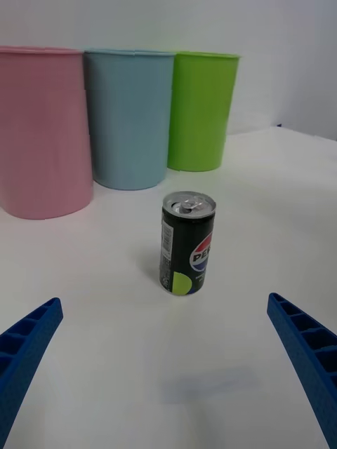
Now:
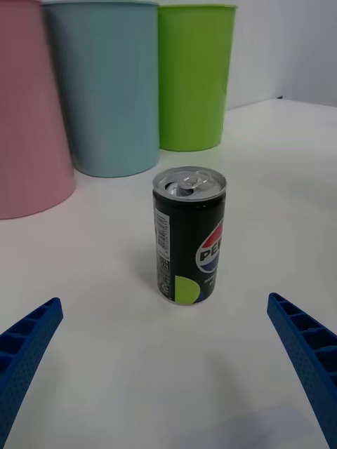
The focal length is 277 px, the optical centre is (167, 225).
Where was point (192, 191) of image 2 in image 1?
[191, 210]
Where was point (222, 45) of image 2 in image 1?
[226, 86]
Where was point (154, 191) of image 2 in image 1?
[163, 208]
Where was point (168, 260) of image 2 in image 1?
[169, 260]
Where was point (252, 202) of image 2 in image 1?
[241, 220]
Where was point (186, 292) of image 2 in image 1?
[181, 285]
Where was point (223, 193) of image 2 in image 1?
[213, 213]
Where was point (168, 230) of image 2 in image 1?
[171, 237]
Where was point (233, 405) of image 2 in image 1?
[208, 363]
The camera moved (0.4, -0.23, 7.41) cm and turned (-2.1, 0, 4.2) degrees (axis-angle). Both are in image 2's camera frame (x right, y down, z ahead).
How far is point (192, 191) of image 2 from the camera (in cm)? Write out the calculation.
In image 1: (191, 210)
Lens distortion: small
Without the rotation = (191, 210) rotated by (2.1, 0, -4.2) degrees = (190, 198)
Parallax in y = 198 − 191 = 7 px, too small to triangulate
Depth by eye ≈ 18.7 cm
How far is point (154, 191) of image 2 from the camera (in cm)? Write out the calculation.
In image 1: (163, 208)
Lens distortion: small
Without the rotation = (163, 208) rotated by (2.1, 0, -4.2) degrees = (161, 198)
Parallax in x = 161 − 154 = 7 px, too small to triangulate
Depth by eye ≈ 18.9 cm
